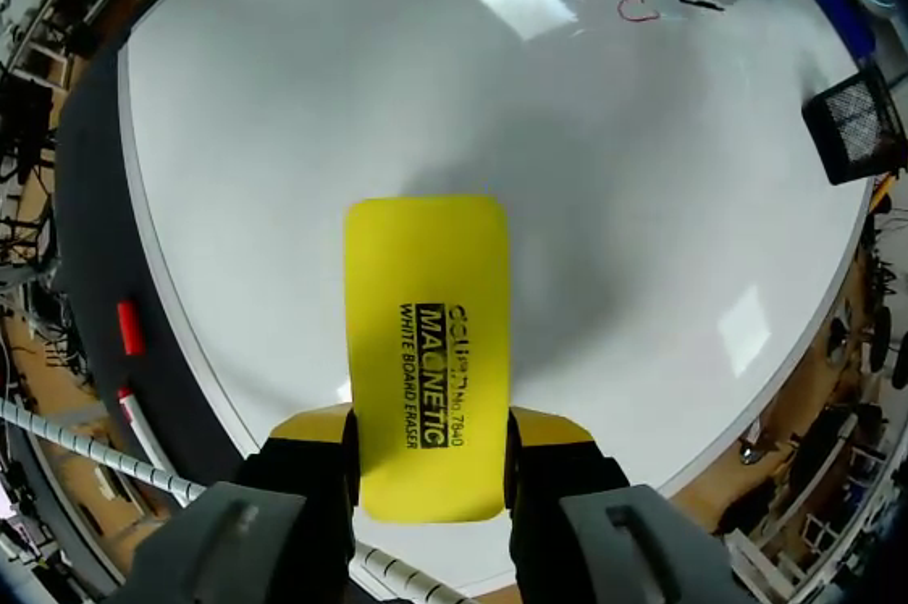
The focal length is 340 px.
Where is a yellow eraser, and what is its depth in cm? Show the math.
Pixel: (425, 259)
Edges: (350, 361), (508, 357)
Size in pixels = √((508 - 350)² + (361 - 357)²) = 158 px
Physical size ≈ 4.3 cm
Distance = focal length × physical size / size in pixels = 340 × 4.3 / 158 = 9.3 cm
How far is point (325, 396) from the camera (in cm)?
15.5
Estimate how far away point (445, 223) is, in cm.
8.9
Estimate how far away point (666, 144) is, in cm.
14.3
